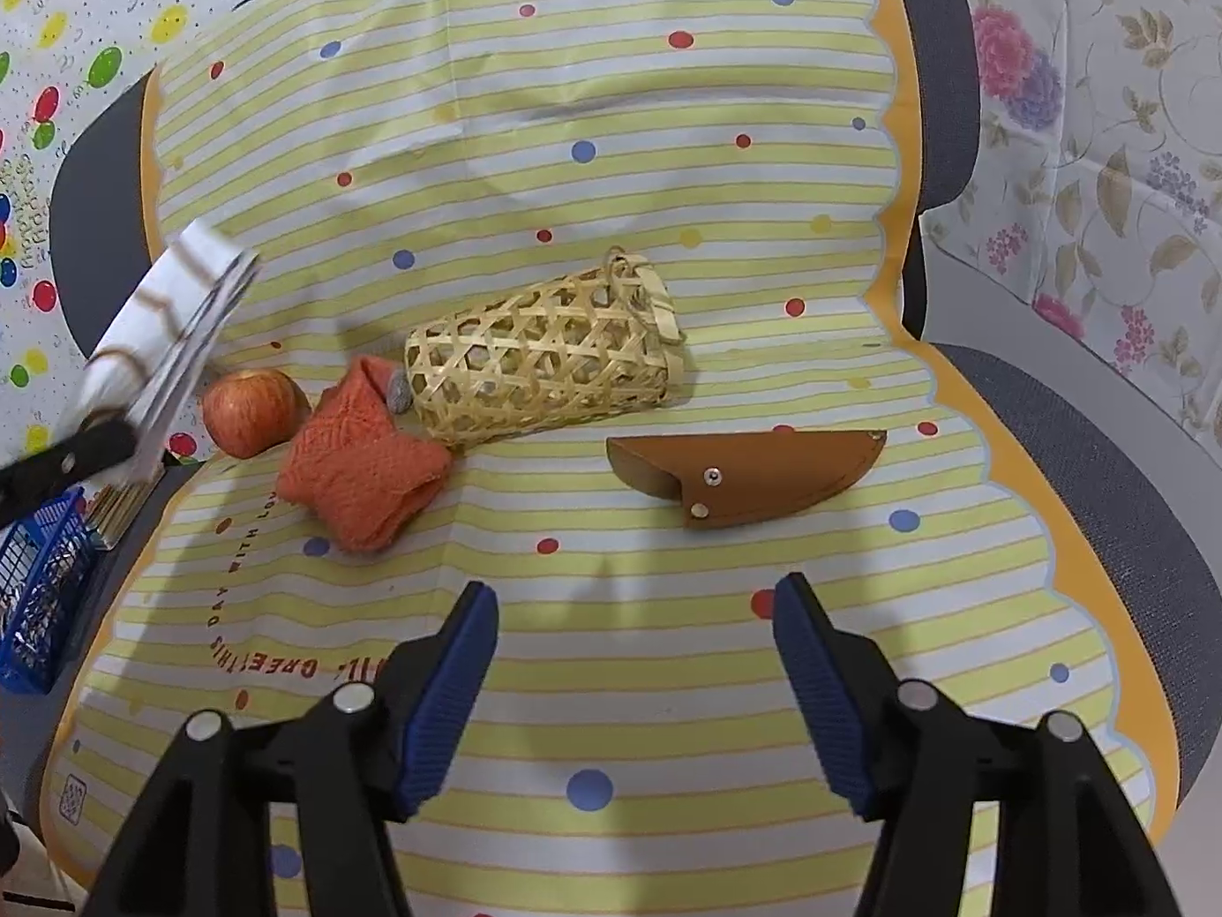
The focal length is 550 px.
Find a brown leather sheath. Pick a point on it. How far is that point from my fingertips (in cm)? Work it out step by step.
Where the fingertips would meet: at (636, 608), depth ≈ 12.9 cm
Brown leather sheath: at (750, 471), depth ≈ 24.6 cm
Forward = object depth − fingertip depth = 24.6 − 12.9 = 11.7 cm
Right of the fingertips ≈ 5.3 cm
Down from the fingertips ≈ -3.0 cm
Straight-line distance = √(forward² + right² + down²) = √(11.7² + 5.3² + (-3.0)²) = 13.2 cm
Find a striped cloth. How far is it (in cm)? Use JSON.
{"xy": [634, 126], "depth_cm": 28.7}
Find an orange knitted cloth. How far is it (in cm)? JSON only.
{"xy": [361, 474], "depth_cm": 23.6}
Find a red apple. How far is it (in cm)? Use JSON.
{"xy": [250, 410], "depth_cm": 33.3}
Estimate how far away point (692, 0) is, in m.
0.246
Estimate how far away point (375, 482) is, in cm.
23.2
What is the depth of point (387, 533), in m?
0.233
